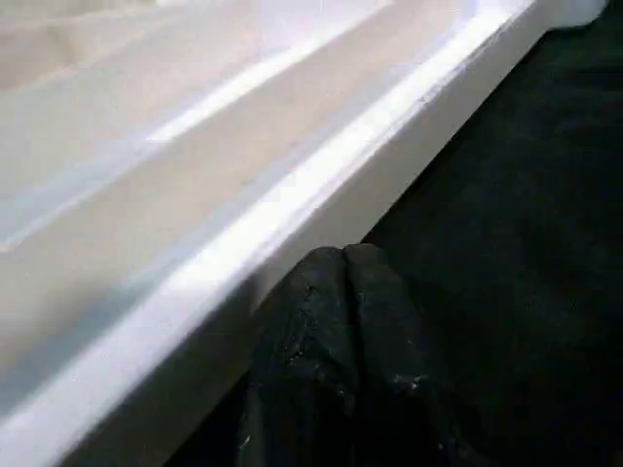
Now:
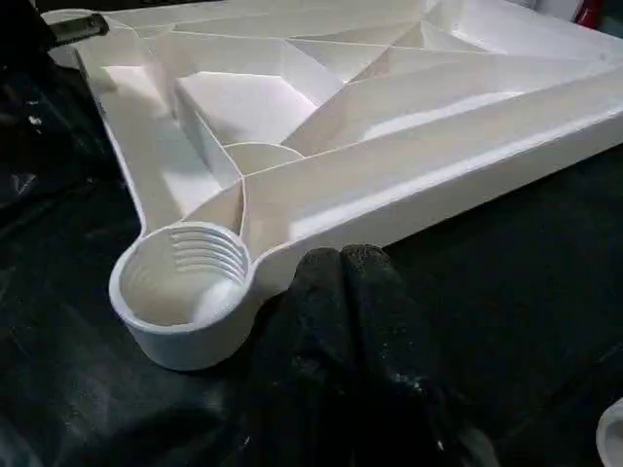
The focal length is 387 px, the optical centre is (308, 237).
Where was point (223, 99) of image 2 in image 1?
out of view
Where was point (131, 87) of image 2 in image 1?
out of view
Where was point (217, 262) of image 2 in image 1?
out of view
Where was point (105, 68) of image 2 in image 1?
out of view
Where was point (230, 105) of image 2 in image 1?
out of view
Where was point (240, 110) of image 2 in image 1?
out of view
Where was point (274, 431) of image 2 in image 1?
on the gripper
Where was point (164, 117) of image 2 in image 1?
out of view
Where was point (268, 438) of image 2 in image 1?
on the gripper
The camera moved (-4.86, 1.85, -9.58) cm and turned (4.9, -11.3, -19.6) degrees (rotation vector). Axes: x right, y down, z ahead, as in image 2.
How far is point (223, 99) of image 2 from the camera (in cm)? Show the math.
Same point in image 1: out of view, so can't triangulate
Depth by eye ~ 32.7 cm
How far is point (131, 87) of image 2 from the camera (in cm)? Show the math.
Same point in image 1: out of view, so can't triangulate
Depth by eye ~ 31.9 cm
